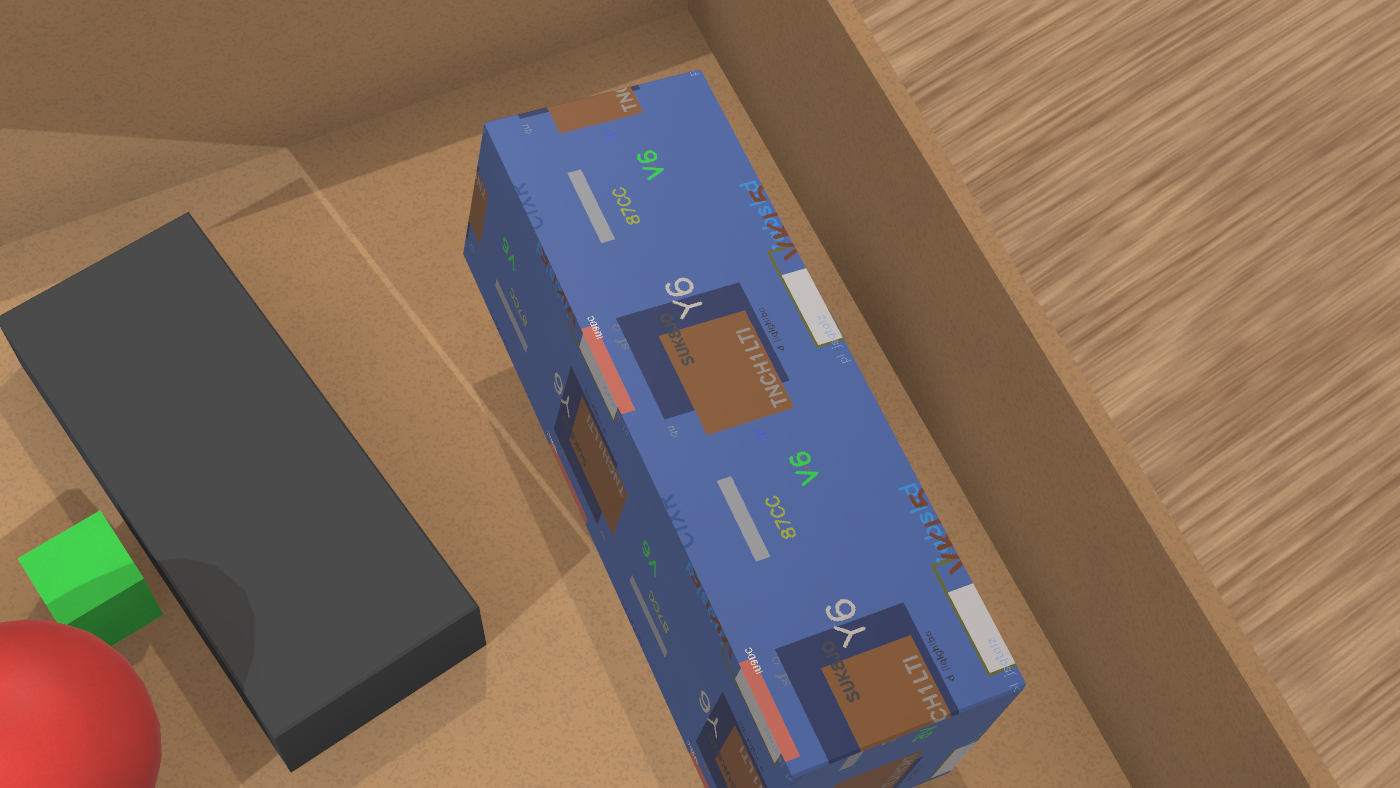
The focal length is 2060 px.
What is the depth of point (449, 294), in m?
0.72
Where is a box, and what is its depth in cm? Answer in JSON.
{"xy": [244, 489], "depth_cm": 64.2}
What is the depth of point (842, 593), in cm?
55.0
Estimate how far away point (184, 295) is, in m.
0.68
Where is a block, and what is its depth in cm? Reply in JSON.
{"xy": [91, 581], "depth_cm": 63.0}
